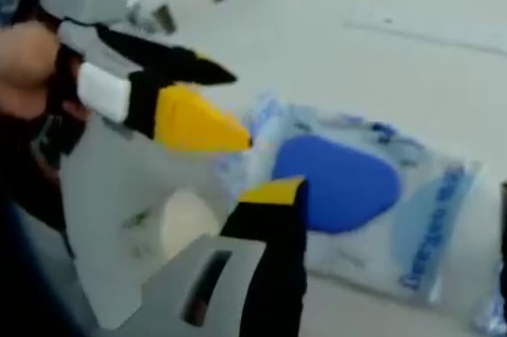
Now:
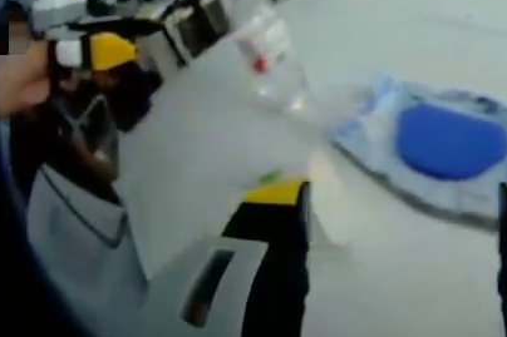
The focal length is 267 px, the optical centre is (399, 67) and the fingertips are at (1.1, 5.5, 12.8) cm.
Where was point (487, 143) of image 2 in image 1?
[373, 187]
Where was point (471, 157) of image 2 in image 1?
[352, 204]
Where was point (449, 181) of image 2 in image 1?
[324, 235]
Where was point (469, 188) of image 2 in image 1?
[345, 246]
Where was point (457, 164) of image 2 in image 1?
[335, 214]
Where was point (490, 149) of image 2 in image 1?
[375, 195]
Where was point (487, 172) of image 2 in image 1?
[368, 225]
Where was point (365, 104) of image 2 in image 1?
[248, 135]
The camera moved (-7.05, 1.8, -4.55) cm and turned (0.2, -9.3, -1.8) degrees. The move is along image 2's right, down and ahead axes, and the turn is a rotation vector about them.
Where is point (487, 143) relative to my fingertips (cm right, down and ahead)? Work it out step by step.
In image 1: (373, 187)
Lens distortion: too large to triangulate
Depth ~ 21.6 cm
Right of the camera ~ 7.6 cm
Down from the camera ~ 6.6 cm
From the fingertips = (right, down, depth) - fingertips = (7.6, 6.6, 21.6) - (1.1, 5.5, 12.8) = (6.5, 1.1, 8.8) cm
Between the fingers? no
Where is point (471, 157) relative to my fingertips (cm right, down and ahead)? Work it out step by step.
In image 1: (352, 204)
Lens distortion: too large to triangulate
Depth ~ 20.8 cm
Right of the camera ~ 6.0 cm
Down from the camera ~ 7.5 cm
From the fingertips = (right, down, depth) - fingertips = (6.0, 7.5, 20.8) - (1.1, 5.5, 12.8) = (4.9, 2.0, 8.0) cm
Between the fingers? no
